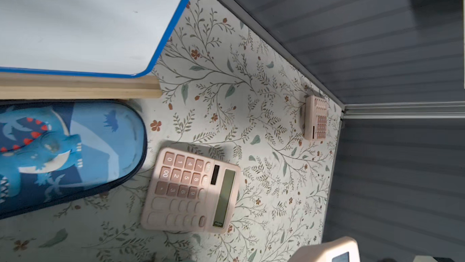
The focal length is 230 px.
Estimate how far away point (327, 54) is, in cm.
57.1
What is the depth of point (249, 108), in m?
0.488
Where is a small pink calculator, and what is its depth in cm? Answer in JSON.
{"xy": [315, 116], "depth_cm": 63.3}
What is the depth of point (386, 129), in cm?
77.7
